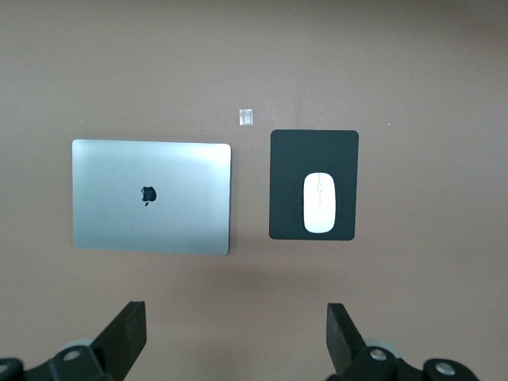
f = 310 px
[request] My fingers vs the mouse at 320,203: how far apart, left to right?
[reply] right by 128 mm
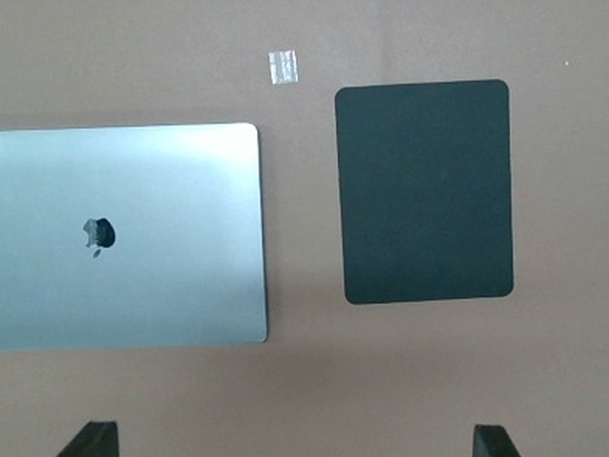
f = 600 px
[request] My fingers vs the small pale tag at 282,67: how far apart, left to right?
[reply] left by 39 mm
